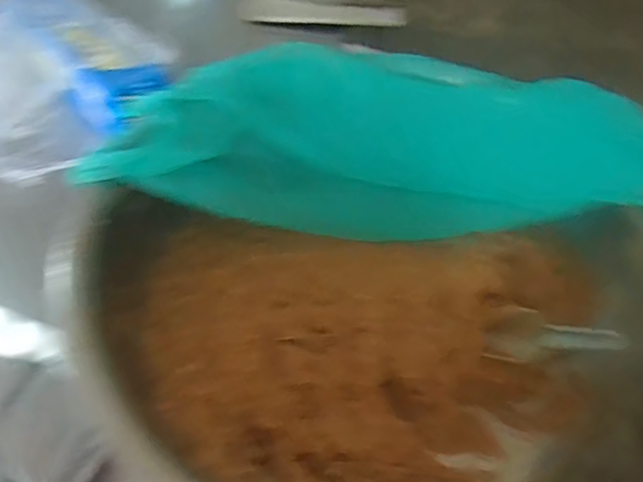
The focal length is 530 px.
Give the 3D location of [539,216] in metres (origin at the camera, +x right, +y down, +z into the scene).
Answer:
(0.288, -0.032, 0.699)

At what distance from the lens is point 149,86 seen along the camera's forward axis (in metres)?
0.847

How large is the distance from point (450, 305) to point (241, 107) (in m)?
0.358

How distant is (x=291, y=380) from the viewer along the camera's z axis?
0.579 m

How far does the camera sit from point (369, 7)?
1287 mm

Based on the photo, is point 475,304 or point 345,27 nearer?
point 475,304

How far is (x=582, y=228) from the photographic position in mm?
659

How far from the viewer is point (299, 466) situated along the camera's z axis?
549 millimetres

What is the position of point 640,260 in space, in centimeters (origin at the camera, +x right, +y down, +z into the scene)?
(37.4, 2.2, 61.6)

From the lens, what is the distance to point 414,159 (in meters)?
0.735

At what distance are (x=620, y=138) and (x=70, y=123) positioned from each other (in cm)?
80.9

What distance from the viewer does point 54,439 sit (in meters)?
0.571

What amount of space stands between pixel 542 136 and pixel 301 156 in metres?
0.315

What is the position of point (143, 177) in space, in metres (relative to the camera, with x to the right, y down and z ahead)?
(-0.202, -0.071, 0.618)

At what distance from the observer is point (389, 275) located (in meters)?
0.666

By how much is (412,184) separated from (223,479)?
44.2 cm

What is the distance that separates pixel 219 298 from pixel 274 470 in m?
0.202

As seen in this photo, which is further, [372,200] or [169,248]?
[372,200]

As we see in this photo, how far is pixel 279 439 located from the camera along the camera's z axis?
0.556 meters

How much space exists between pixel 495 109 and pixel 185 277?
0.446 metres

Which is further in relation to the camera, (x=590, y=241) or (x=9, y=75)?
(x=9, y=75)

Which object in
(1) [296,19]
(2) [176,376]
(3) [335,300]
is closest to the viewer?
(2) [176,376]

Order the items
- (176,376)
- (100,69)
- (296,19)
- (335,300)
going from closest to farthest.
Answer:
(176,376)
(335,300)
(100,69)
(296,19)
